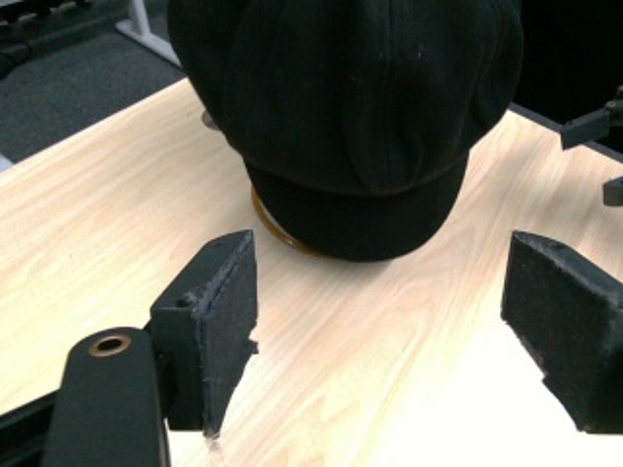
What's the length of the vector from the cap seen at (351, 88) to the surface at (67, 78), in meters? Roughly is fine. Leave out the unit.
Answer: 1.69
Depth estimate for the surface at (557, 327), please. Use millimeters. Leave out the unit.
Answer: 78
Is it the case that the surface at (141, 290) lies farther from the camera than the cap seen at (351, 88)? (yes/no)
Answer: yes
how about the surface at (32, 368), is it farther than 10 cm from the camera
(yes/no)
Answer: yes
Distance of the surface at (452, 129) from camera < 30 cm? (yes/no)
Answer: yes
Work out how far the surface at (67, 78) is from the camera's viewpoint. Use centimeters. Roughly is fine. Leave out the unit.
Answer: 156
